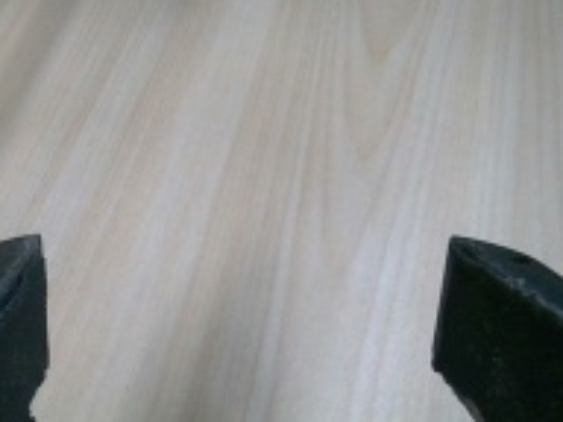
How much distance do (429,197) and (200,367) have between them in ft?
0.284

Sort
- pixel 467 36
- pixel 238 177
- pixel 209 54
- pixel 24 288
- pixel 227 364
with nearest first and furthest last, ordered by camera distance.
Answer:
1. pixel 24 288
2. pixel 227 364
3. pixel 238 177
4. pixel 209 54
5. pixel 467 36

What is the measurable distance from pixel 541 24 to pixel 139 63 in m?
0.149

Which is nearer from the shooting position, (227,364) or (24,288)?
(24,288)

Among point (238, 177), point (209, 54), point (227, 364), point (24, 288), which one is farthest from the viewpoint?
point (209, 54)

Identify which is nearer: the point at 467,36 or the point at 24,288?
the point at 24,288

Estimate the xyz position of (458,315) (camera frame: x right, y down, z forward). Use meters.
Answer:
(0.026, 0.016, 0.099)

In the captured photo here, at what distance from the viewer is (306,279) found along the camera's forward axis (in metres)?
0.170

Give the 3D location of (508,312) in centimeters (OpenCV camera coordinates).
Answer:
(2.9, 1.3, 8.7)

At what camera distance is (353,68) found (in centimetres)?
21.4

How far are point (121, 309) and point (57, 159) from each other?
4.7 cm

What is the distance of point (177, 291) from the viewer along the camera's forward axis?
0.520 ft

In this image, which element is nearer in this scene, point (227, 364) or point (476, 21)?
point (227, 364)

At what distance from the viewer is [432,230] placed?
0.620 ft

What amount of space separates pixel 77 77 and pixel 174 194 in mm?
48

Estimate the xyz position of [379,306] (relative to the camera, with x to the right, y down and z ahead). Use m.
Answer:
(0.025, 0.025, 0.172)

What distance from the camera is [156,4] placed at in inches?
8.12

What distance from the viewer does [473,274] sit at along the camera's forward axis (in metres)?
0.095

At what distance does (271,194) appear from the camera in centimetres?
18.1

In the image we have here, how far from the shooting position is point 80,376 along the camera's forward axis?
5.56 inches

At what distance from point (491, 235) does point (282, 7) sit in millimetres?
100

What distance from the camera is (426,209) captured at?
7.58 inches

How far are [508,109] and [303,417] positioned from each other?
128 mm
